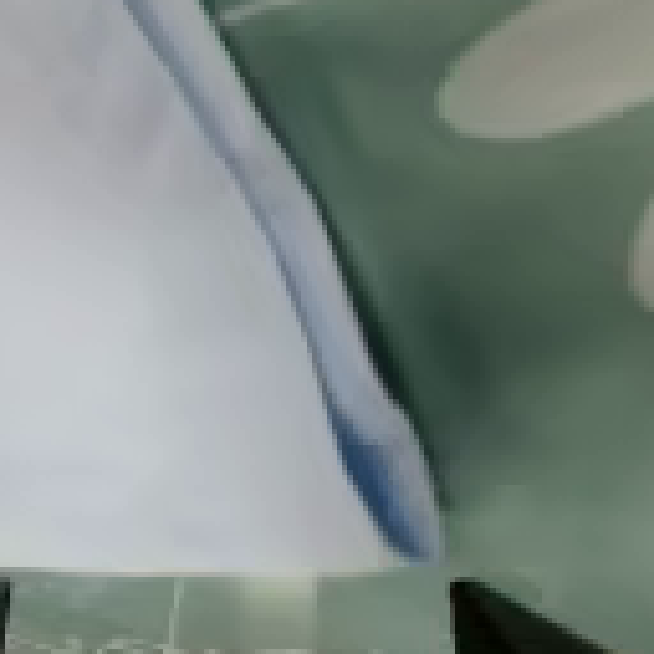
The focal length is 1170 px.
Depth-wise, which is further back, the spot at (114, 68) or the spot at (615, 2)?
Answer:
the spot at (114, 68)
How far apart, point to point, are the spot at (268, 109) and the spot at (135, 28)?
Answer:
21mm
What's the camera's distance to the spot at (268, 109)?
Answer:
162mm
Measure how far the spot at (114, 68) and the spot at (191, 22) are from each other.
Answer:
15mm
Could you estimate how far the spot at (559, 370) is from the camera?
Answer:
180mm
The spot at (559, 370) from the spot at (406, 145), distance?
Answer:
44mm
